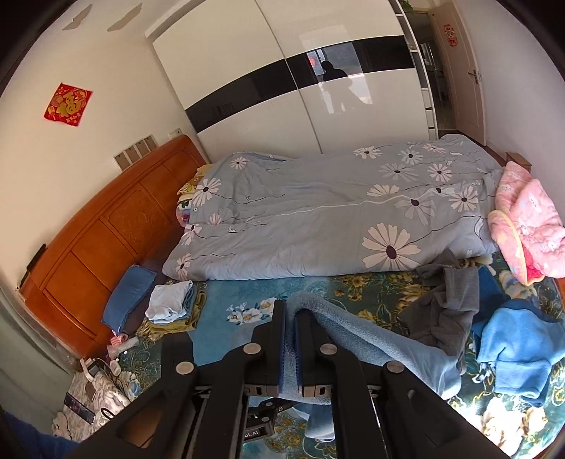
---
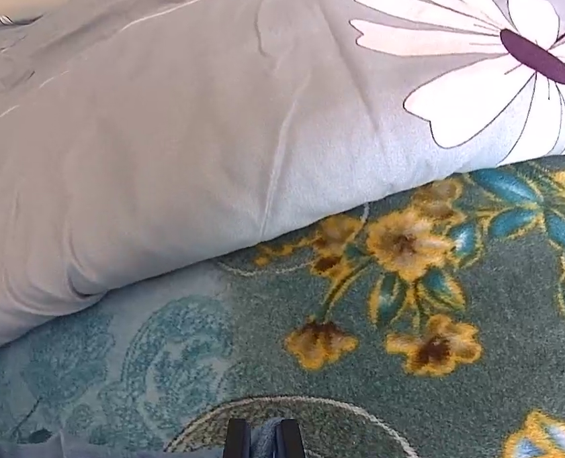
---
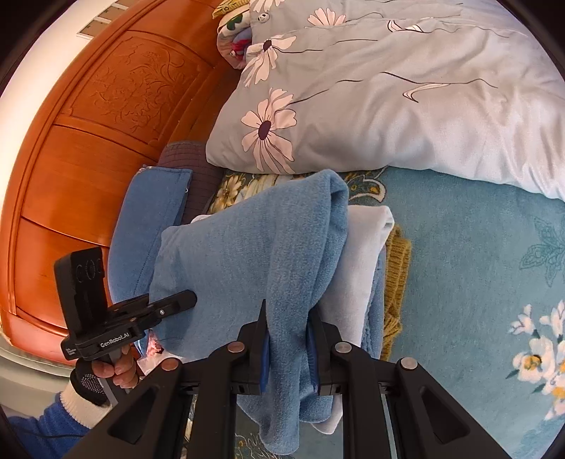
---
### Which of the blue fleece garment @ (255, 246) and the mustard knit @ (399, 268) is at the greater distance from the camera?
the mustard knit

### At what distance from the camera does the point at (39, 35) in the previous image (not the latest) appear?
792 millimeters

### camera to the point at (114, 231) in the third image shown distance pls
435 millimeters

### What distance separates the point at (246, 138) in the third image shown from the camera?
324 millimeters

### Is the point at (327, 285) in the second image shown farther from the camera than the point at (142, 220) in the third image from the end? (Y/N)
N

